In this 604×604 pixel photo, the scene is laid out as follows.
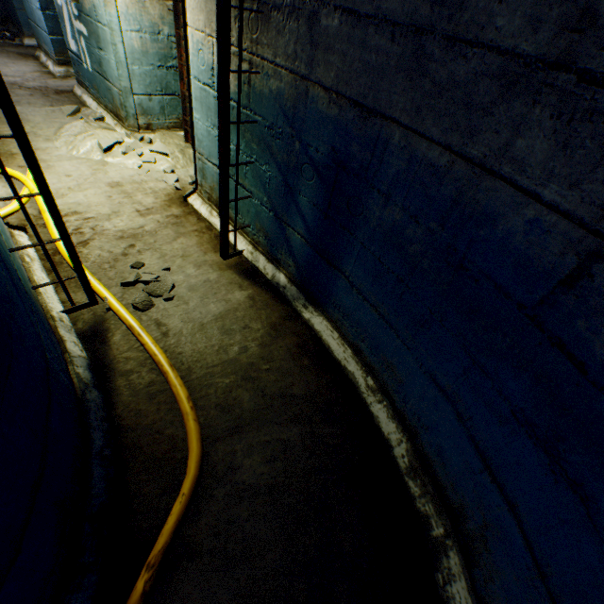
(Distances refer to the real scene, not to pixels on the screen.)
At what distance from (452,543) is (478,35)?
2.27 m

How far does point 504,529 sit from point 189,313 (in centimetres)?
229

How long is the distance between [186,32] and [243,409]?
304 centimetres

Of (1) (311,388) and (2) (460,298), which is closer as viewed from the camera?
(2) (460,298)

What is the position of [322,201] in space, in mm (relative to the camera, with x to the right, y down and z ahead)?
(140, -692, 2078)

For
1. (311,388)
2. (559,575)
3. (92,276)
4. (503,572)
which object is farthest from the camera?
(92,276)

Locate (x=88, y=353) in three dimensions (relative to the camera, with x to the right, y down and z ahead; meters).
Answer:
(-1.45, 0.35, 2.05)

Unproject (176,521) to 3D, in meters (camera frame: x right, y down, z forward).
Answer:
(-0.61, 1.07, 1.47)

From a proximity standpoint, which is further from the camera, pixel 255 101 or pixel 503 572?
pixel 255 101

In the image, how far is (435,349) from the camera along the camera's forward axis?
5.25 feet

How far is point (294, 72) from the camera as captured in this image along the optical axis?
1857 millimetres

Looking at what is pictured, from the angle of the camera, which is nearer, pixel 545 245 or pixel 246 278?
pixel 545 245

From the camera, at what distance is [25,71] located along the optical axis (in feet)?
18.8

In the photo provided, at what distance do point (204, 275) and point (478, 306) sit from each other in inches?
88.0

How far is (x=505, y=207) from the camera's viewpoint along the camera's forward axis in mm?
1163

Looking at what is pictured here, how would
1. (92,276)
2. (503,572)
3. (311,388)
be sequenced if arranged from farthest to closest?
1. (92,276)
2. (311,388)
3. (503,572)

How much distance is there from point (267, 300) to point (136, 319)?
1040mm

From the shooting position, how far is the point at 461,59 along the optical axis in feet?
3.85

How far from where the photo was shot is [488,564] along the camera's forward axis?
1.36 m

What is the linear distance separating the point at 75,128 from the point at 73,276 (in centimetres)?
341

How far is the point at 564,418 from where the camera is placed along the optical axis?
3.46ft

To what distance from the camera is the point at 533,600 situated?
114 centimetres

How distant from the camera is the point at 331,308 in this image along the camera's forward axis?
7.89 feet
